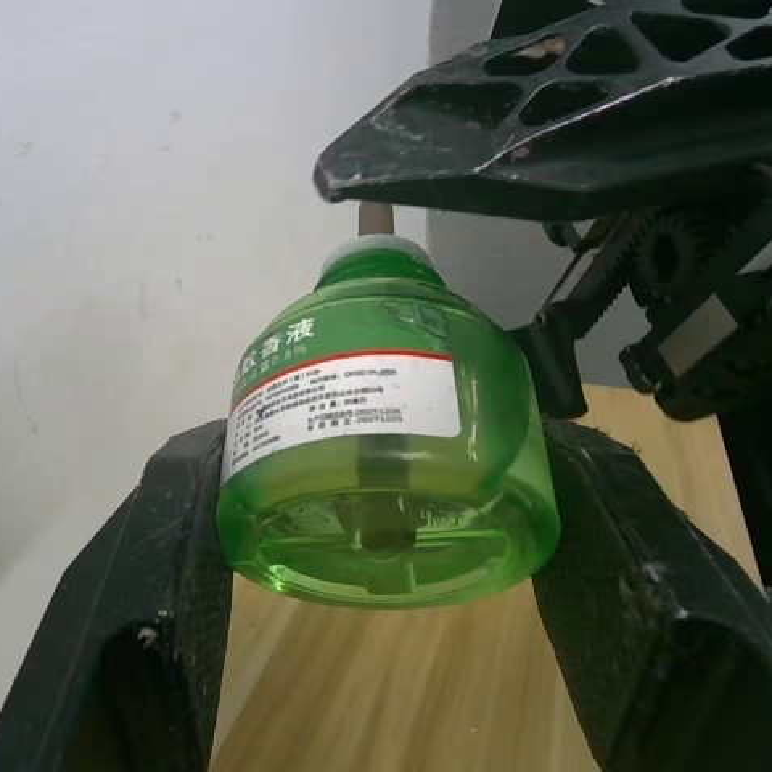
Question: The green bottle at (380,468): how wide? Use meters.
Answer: Something like 0.039 m.

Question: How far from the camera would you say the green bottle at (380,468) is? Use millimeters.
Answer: Roughly 64 mm.

